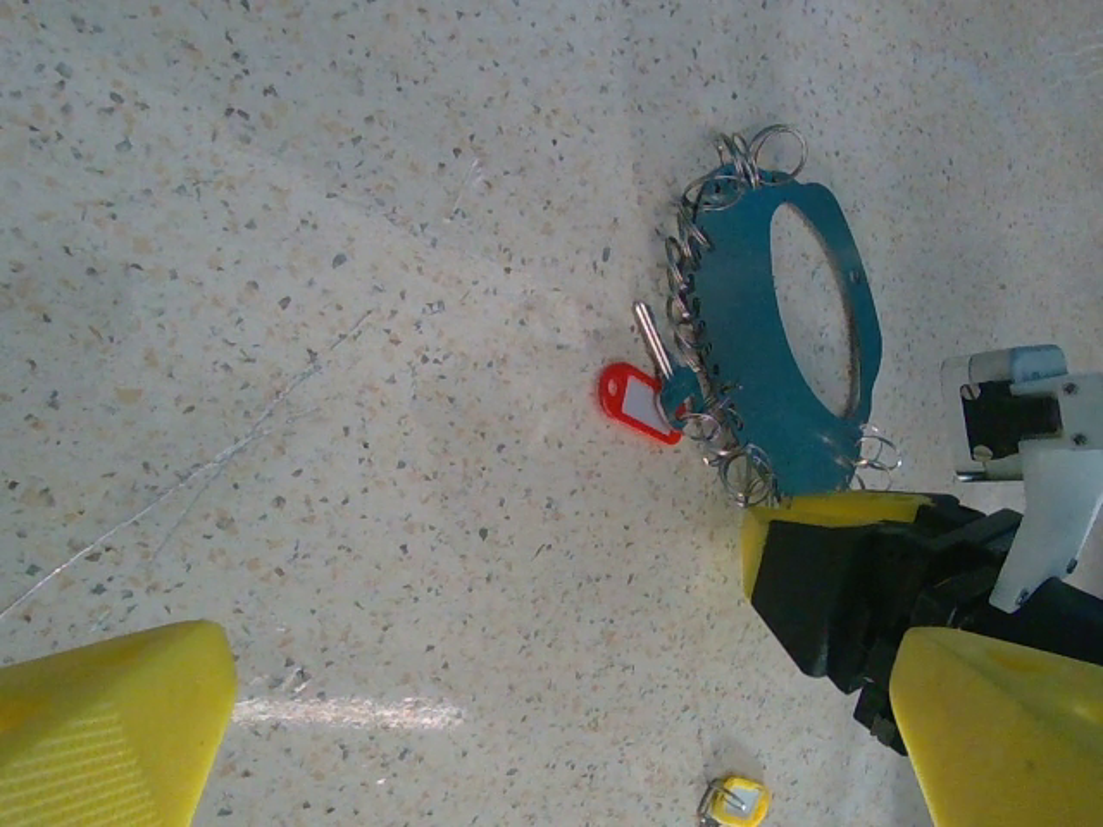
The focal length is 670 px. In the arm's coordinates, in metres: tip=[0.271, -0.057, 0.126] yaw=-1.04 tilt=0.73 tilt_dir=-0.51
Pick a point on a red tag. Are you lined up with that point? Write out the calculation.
Red tag: pixel (626, 388)
Spot straight below the gripper: (305, 492)
Offset right in the picture ≈ 0.114 m
Offset up in the picture ≈ 0.022 m
Picture right, in the arm's axes = (cos(yaw), sin(yaw)) = (cos(-1.04), sin(-1.04)) = (0.506, -0.862)
Picture up, in the arm's axes = (-sin(yaw), cos(yaw)) = (0.862, 0.506)
Move = offset right × picture right + offset up × picture up = 0.114 × (0.506, -0.862) + 0.022 × (0.862, 0.506) = (0.077, -0.087) m
Target = tip + move = (0.271, -0.057) + (0.077, -0.087) = (0.348, -0.144) m
Distance to move = √(0.077² + (-0.087)²) = 0.116 m
Lined up (within 0.02 m)? 0.116 ≥ 0.02, so no
